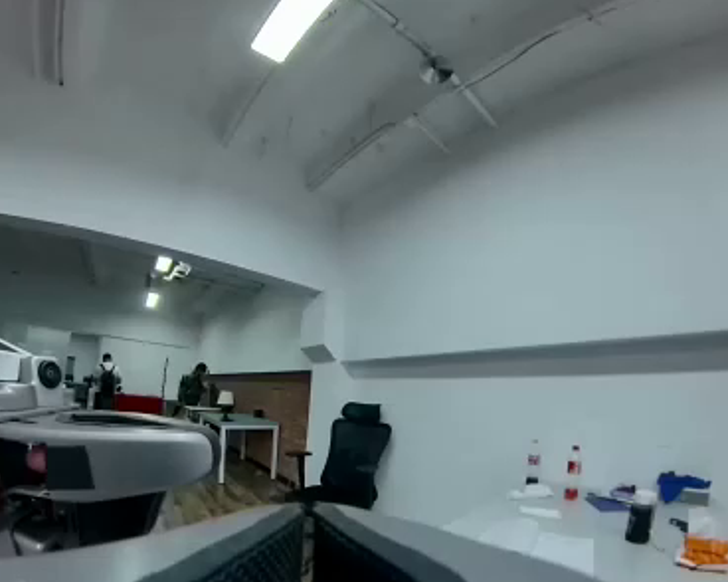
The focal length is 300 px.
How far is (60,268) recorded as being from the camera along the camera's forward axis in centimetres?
391.3

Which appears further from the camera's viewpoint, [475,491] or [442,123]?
[442,123]

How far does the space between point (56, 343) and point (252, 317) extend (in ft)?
13.224

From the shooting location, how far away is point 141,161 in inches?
75.82

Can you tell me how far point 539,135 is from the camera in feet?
6.209

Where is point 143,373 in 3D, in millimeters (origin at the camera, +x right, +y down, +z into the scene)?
(-3998, 1359, 4388)

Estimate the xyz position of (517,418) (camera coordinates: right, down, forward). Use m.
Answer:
(0.950, 0.717, 1.652)

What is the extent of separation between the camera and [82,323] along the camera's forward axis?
3990 millimetres

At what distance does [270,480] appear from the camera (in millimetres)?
3110

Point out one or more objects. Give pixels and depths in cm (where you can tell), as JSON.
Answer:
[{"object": "distant table", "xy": [657, 567]}, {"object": "book", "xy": [539, 537], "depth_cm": 72.3}]

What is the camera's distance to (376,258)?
274.2 cm

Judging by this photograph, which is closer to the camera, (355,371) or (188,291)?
(355,371)

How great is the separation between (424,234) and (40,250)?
6367mm

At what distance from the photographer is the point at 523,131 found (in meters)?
1.983

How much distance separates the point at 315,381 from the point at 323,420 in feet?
1.381

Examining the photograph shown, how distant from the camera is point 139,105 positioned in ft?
6.466

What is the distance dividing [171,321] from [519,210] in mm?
5694

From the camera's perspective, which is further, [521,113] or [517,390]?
[521,113]
